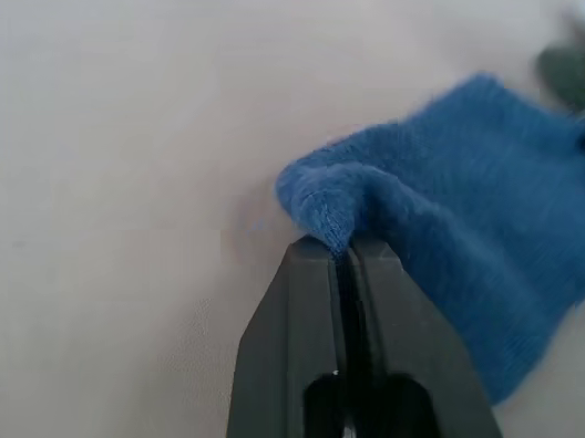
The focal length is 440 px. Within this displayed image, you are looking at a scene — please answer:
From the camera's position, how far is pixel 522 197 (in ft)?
0.43

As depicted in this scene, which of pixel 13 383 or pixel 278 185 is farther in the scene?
pixel 278 185

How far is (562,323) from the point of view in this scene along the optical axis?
11.0cm

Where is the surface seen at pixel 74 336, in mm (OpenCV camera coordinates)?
(-46, 25, 93)

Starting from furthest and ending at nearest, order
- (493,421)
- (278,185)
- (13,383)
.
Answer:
(278,185)
(13,383)
(493,421)

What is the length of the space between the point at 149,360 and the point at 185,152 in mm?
63

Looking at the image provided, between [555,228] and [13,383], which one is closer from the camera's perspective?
[13,383]

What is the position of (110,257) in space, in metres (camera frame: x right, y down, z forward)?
(-0.044, 0.009, 0.105)

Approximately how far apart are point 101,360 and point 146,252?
2.7 cm

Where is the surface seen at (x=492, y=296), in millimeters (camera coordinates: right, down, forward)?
(45, 18, 99)

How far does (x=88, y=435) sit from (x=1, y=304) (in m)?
0.04

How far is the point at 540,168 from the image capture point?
0.14 metres

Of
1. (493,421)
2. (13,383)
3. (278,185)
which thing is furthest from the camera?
(278,185)

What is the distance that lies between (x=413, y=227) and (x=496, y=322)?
0.091ft

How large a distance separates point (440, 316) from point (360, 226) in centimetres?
3.1

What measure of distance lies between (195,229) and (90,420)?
4.9 centimetres

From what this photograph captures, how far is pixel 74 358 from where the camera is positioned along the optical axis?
0.09 metres

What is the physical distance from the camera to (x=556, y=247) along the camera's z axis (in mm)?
121

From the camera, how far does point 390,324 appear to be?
0.06 meters

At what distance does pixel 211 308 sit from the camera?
10.2 centimetres

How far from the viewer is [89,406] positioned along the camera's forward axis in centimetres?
8.5

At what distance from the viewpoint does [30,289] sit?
0.10m

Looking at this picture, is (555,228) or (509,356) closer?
(509,356)
